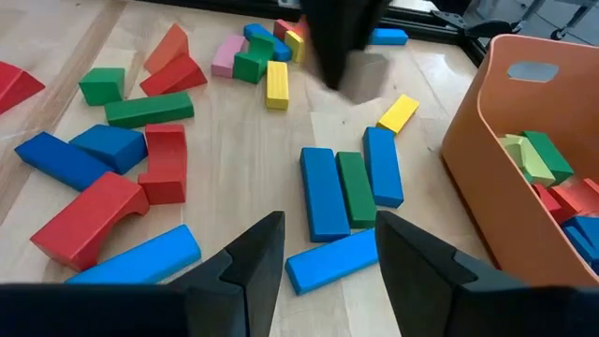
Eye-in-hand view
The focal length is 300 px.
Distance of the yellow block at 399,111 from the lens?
roughly 0.34 metres
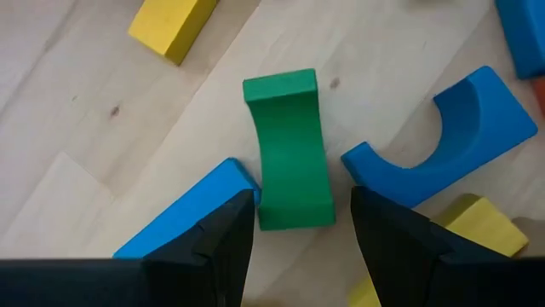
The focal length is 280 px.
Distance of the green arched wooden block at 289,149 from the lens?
roughly 0.11 metres
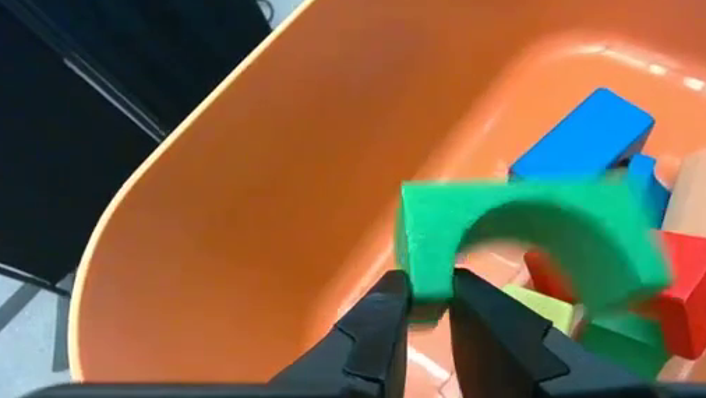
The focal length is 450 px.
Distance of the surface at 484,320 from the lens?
roughly 0.08 metres
